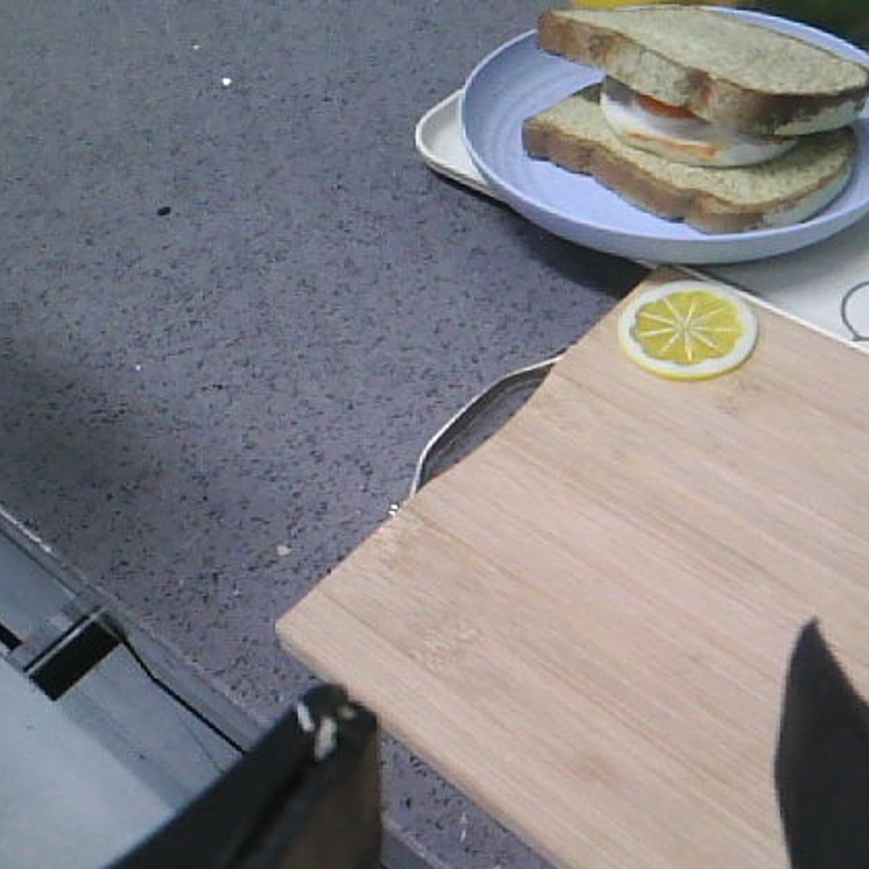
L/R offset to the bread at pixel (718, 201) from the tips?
7.0 cm right
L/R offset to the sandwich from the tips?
6.7 cm right
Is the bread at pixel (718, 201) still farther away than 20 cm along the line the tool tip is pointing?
Yes
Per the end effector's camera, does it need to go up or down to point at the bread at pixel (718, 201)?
Up
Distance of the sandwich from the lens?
Approximately 45.4 cm
